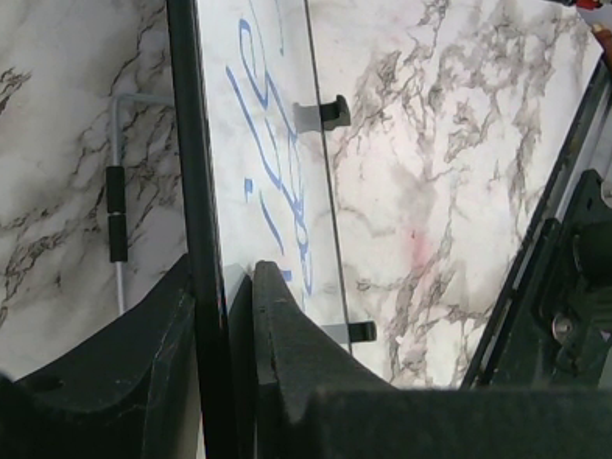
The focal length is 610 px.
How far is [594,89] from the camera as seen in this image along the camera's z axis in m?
0.71

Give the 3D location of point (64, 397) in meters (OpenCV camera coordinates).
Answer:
(-0.027, 0.019, 0.067)

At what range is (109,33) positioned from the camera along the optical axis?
34.9cm

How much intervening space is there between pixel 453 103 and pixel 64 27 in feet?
1.13

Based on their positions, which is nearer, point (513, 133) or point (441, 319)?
point (441, 319)

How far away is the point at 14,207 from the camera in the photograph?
302 millimetres

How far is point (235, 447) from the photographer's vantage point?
108 millimetres

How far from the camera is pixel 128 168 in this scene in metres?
0.34

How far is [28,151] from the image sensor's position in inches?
12.21

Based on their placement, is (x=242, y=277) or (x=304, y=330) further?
(x=242, y=277)

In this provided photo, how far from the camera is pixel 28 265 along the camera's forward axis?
0.30m

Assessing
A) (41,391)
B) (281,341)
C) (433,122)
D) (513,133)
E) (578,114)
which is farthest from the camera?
(578,114)

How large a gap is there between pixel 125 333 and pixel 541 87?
632 mm

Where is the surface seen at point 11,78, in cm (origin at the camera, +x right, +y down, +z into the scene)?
(-15.7, -8.1, 30.9)

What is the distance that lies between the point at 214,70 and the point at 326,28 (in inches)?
13.84

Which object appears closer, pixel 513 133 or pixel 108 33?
pixel 108 33

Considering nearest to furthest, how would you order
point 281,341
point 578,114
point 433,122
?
1. point 281,341
2. point 433,122
3. point 578,114

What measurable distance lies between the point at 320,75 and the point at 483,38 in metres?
0.22

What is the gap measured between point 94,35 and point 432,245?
301mm

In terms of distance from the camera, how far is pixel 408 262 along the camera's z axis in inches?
18.89

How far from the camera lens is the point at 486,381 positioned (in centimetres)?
51.5

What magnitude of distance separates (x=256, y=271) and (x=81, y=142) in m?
0.23

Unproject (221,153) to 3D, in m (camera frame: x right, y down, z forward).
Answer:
(-0.018, -0.017, 0.130)
